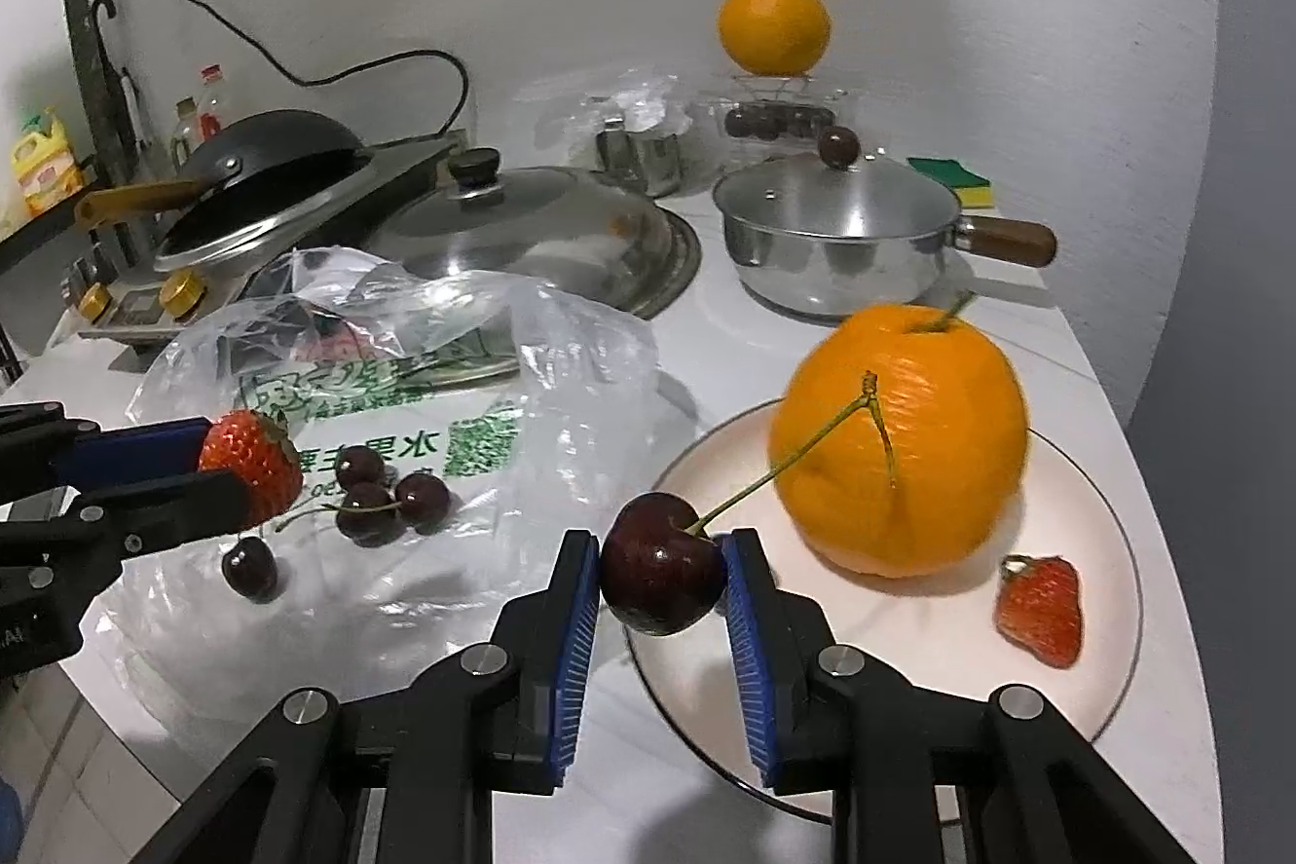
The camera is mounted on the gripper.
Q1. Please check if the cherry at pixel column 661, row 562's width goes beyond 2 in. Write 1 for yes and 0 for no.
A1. 0

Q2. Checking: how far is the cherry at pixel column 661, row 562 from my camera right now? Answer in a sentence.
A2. The estimated depth of the cherry at pixel column 661, row 562 from the camera is 10.9 cm.

